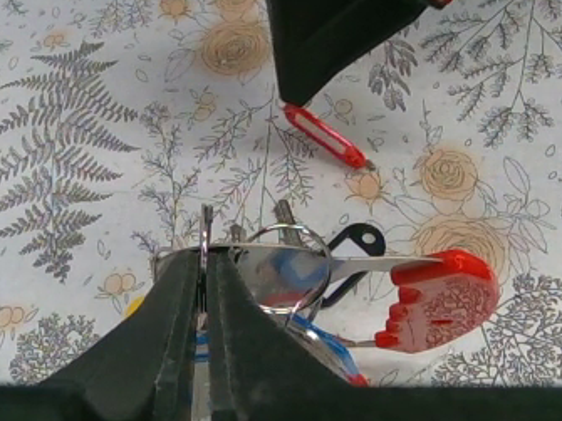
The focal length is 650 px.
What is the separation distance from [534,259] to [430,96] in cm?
9.7

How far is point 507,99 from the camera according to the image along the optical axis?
1.095 feet

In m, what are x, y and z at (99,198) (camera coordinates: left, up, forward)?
(0.097, 0.006, 0.343)

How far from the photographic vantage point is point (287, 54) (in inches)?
11.01

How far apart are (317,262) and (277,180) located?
6.54 inches

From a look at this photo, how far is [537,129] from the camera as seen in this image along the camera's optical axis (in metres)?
0.324

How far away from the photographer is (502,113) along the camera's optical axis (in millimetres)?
331

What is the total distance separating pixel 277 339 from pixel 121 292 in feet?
0.775

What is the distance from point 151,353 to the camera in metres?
0.088

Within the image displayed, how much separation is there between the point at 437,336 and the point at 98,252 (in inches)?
7.10

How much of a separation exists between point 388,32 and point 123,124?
16.3 cm

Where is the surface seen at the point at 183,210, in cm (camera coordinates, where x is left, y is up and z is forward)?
(5.0, 0.0, 33.2)

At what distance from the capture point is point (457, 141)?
0.328 meters

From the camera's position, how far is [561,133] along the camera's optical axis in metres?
0.322

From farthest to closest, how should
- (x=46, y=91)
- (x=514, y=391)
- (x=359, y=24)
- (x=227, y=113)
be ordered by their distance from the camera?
(x=46, y=91), (x=227, y=113), (x=359, y=24), (x=514, y=391)

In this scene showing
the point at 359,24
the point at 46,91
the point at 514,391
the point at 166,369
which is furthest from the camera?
the point at 46,91

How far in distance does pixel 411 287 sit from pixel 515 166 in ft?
0.537

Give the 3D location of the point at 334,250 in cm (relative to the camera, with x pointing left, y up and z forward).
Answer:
(-2.4, -1.8, 30.8)

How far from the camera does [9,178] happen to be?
35.7 cm

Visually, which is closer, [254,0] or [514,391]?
[514,391]

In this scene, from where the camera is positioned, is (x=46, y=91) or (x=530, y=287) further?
(x=46, y=91)

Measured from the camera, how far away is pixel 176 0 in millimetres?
399

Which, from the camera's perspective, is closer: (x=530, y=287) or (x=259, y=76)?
(x=530, y=287)
